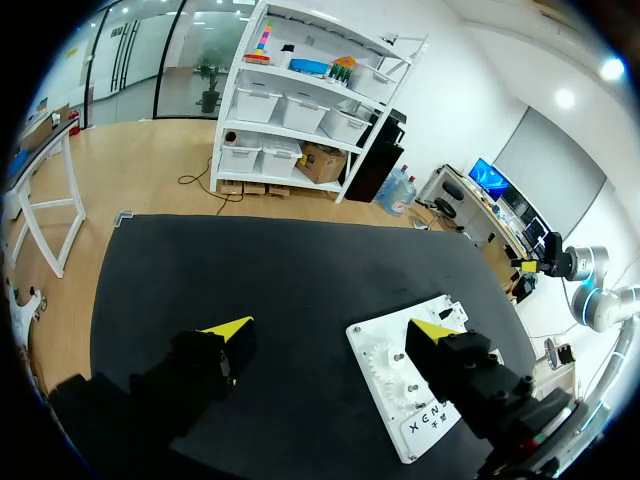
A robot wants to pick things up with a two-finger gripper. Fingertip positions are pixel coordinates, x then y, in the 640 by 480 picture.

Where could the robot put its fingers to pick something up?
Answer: [[374, 387], [406, 375]]

